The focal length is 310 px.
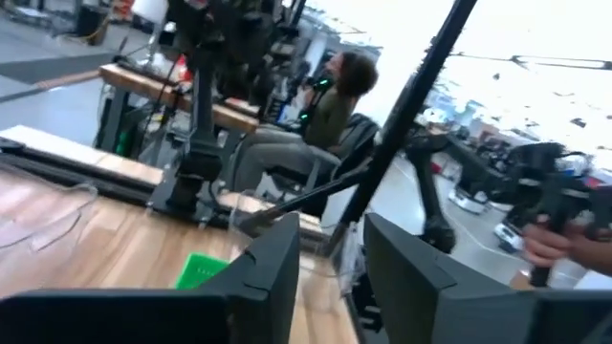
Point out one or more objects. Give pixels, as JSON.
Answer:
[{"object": "seated person", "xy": [329, 105]}]

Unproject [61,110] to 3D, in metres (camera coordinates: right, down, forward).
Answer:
(-2.151, -0.556, 2.672)

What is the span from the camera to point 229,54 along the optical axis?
0.412 m

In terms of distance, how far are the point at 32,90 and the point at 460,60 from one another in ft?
16.461

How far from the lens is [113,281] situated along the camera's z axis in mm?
448

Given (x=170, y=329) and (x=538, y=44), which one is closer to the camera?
(x=170, y=329)

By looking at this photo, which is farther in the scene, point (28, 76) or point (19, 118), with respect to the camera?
point (28, 76)

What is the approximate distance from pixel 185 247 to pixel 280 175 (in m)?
1.154

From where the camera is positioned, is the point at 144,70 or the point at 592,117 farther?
the point at 592,117

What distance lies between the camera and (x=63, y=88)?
3.124m

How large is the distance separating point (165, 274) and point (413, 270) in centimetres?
51.9

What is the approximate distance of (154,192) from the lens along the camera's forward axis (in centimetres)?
64.4

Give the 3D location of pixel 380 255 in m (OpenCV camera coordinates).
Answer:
(0.020, 0.023, 0.086)

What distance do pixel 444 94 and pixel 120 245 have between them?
4833 mm

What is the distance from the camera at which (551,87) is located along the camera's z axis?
4025 mm

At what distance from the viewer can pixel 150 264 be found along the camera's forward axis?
0.505m

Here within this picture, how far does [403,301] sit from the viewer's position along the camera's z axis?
73 mm

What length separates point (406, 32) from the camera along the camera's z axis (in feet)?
14.389
